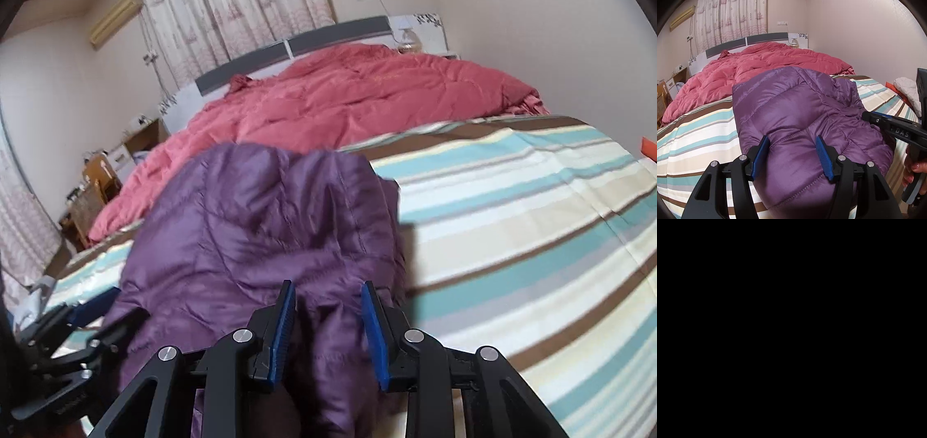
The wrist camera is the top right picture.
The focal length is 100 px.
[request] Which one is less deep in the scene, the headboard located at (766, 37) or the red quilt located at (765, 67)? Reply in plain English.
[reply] Of the headboard located at (766, 37) and the red quilt located at (765, 67), the camera is closer to the red quilt.
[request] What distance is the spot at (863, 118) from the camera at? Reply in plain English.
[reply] Seen from the camera, the spot at (863, 118) lies at a depth of 173 millimeters.
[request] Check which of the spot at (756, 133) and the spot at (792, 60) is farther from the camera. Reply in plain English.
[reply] In terms of distance to the camera, between the spot at (756, 133) and the spot at (792, 60) the larger belongs to the spot at (792, 60).
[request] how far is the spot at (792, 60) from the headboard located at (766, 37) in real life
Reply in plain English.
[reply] The vector from the headboard located at (766, 37) to the spot at (792, 60) has a length of 1517 millimeters.
